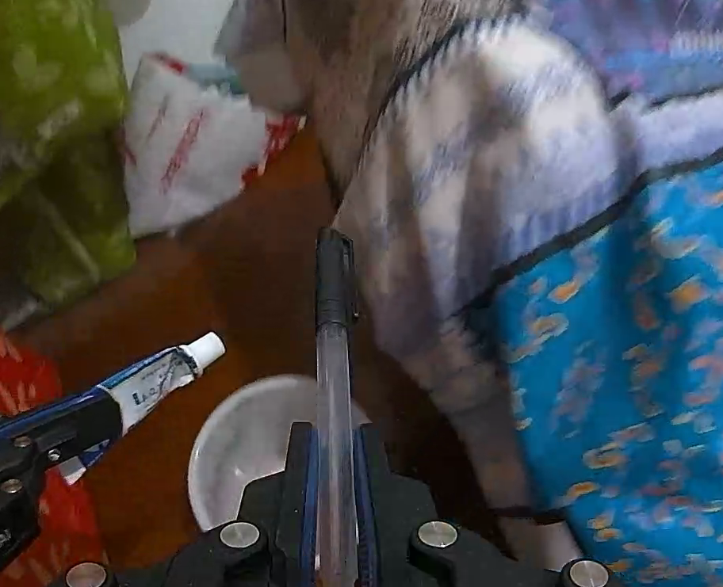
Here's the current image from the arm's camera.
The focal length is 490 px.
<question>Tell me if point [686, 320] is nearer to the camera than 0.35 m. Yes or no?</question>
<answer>Yes</answer>
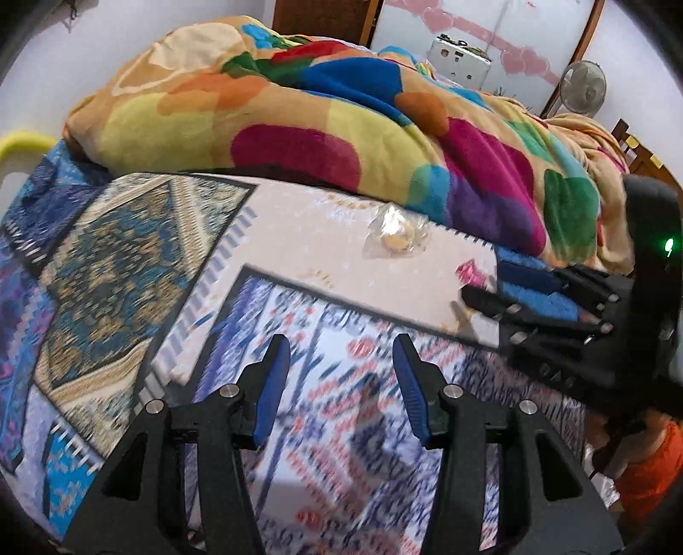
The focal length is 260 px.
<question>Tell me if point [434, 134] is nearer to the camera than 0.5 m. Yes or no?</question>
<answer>Yes</answer>
